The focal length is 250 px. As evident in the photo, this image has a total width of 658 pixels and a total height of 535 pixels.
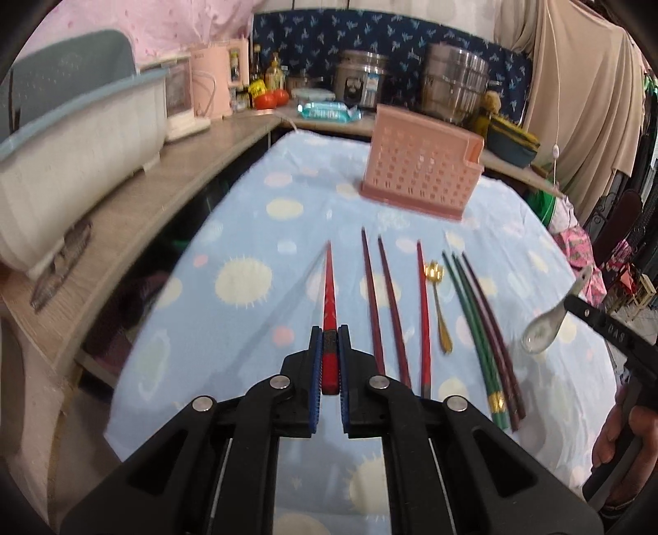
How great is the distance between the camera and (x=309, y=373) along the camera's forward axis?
0.265 feet

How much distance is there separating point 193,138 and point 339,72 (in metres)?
0.68

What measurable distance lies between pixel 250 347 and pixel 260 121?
1.918 ft

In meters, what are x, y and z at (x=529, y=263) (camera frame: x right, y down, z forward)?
(0.346, -0.006, 0.339)

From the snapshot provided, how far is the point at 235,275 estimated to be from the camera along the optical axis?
10.28 inches

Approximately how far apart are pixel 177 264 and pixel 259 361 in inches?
6.48

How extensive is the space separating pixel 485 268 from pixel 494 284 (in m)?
0.03

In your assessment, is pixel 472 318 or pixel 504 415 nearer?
pixel 504 415

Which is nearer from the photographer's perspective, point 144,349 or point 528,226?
point 144,349

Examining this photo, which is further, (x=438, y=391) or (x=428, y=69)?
(x=428, y=69)

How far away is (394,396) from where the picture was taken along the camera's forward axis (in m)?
0.07

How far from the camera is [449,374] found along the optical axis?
207mm

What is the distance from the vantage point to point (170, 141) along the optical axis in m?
0.44

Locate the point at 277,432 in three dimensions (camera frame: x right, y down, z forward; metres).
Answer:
(-0.015, 0.047, 0.060)

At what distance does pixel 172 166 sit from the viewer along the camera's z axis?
0.36 m

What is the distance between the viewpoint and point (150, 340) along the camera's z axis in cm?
19.6

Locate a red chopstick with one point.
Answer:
(329, 288)

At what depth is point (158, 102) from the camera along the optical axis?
0.28m
